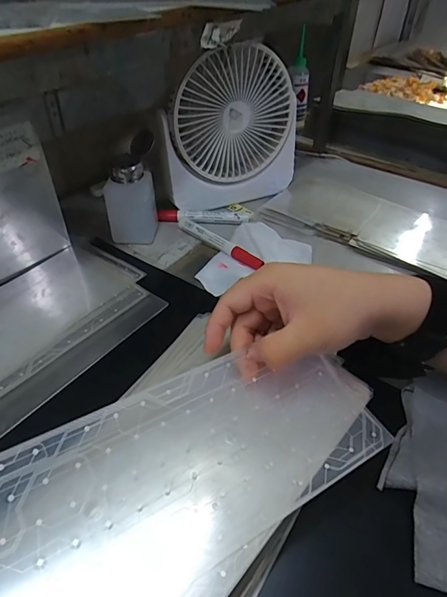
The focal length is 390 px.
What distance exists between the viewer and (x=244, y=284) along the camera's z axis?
0.948ft

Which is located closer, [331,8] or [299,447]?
[299,447]

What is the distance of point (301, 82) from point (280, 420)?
0.779 meters

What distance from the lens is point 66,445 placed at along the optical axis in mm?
240

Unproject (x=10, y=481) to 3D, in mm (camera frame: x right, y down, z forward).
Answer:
(-122, 105, 225)

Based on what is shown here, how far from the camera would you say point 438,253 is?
1.591 ft

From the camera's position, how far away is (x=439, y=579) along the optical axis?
0.241 meters

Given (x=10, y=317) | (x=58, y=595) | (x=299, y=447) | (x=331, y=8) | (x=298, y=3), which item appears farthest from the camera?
(x=331, y=8)

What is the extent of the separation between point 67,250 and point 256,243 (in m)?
0.234

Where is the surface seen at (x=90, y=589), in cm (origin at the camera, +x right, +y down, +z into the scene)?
(-7.0, 15.4, 20.8)

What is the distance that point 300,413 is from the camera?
28.7 cm

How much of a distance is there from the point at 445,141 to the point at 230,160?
37.6cm

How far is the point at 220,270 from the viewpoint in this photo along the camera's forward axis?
1.504 feet

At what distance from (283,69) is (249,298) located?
0.360 m

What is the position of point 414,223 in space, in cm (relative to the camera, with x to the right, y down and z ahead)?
(26.1, -10.2, 53.8)

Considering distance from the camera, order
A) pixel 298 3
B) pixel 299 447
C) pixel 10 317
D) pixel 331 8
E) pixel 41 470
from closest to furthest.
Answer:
1. pixel 41 470
2. pixel 299 447
3. pixel 10 317
4. pixel 298 3
5. pixel 331 8

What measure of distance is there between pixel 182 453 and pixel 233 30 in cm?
38.2

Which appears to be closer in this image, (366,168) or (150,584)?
(150,584)

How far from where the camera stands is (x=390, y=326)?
0.943 ft

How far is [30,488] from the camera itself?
0.745 feet

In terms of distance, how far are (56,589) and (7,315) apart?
0.929ft

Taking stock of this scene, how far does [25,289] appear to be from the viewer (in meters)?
0.444

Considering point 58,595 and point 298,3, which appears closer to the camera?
point 58,595
